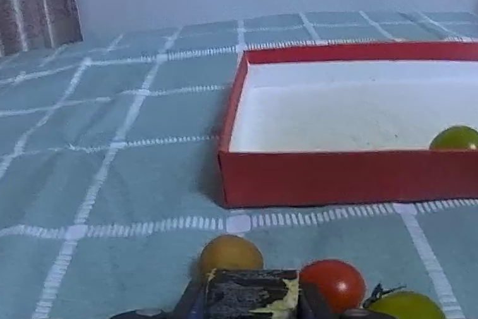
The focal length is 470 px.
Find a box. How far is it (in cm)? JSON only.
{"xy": [343, 120], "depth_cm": 33.2}
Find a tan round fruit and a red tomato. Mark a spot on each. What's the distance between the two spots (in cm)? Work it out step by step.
Tan round fruit: pixel (227, 252), depth ≈ 19.2 cm
Red tomato: pixel (339, 283), depth ≈ 17.0 cm
Offset in the image plane ≈ 4.4 cm
Depth offset = 19.2 - 17.0 = 2.2 cm
Distance = sqrt(offset in the image plane^2 + depth offset^2) = sqrt(4.4^2 + 2.2^2) = 4.9 cm
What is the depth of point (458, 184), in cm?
23.4
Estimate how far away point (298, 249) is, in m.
0.22
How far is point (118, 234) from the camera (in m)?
0.24
